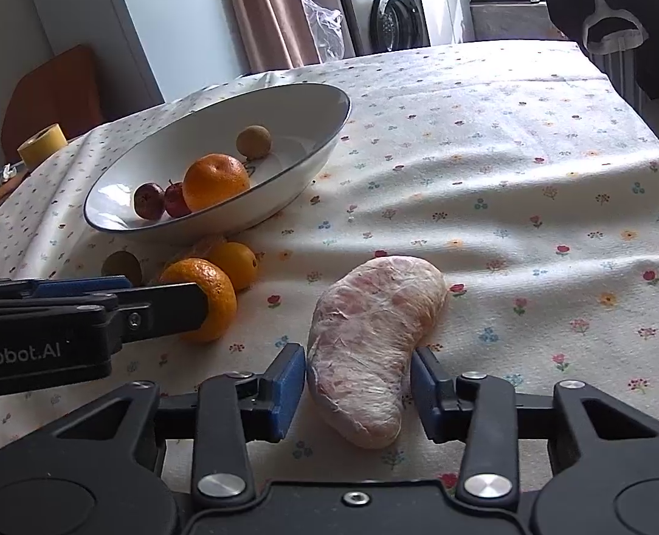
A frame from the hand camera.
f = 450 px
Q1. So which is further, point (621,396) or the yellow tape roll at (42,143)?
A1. yellow tape roll at (42,143)

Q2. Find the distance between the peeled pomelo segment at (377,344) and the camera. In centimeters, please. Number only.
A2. 14.0

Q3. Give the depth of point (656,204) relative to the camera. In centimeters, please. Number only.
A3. 19.1

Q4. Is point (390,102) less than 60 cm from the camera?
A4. Yes

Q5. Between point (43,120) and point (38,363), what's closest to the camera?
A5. point (38,363)

